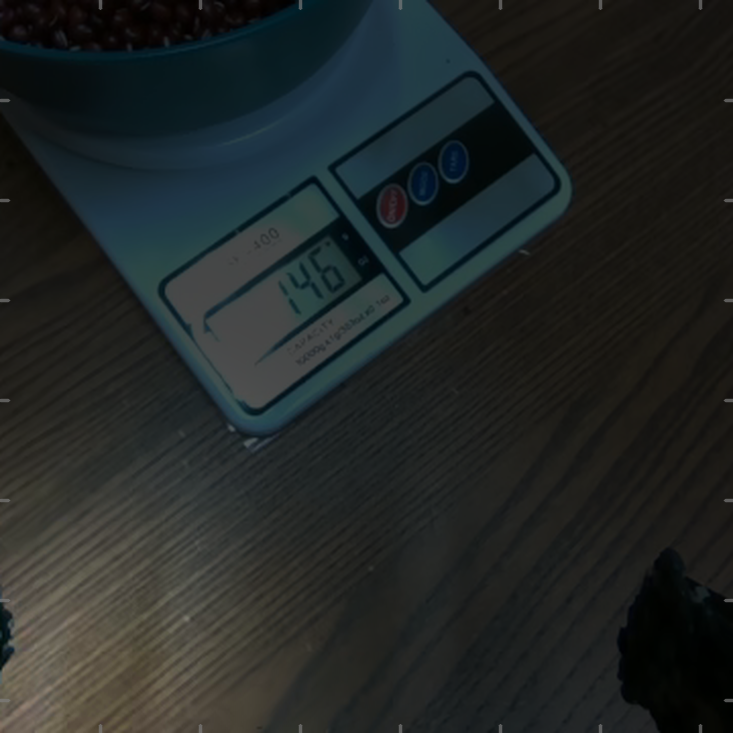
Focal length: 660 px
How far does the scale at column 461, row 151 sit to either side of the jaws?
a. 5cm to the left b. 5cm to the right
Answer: b
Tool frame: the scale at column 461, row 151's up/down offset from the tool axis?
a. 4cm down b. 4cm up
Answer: b
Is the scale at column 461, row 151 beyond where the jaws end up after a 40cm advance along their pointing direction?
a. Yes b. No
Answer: b
